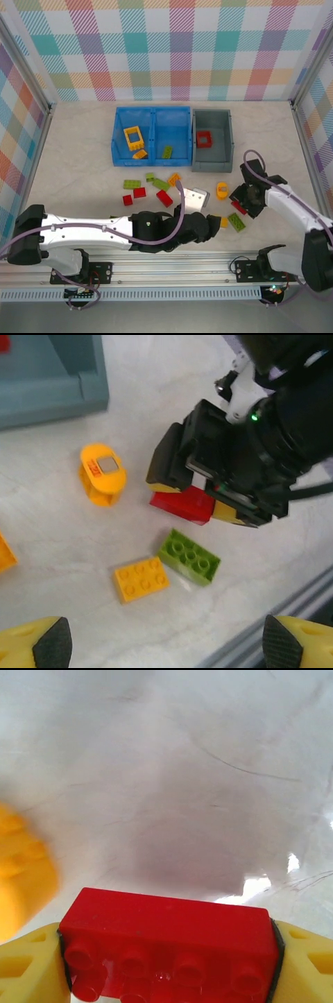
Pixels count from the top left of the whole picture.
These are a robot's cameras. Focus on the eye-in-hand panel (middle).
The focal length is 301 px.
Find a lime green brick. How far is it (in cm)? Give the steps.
Location: (190, 557)
Endpoints: (163, 542), (214, 575)
Span in the image = sqrt((214 - 163)^2 + (575 - 542)^2) = 61 px
Real span: about 6.5 cm
Distance = focal length * real span / span in the image = 301 * 6.5 / 61 = 32.1 cm
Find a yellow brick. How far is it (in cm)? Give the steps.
Location: (141, 579)
Endpoints: (115, 587), (164, 569)
Span in the image = sqrt((164 - 115)^2 + (587 - 569)^2) = 52 px
Real span: about 5.0 cm
Distance = focal length * real span / span in the image = 301 * 5.0 / 52 = 28.9 cm
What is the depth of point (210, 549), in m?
0.35
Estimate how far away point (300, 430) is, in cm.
17.3
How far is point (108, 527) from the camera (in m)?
0.32
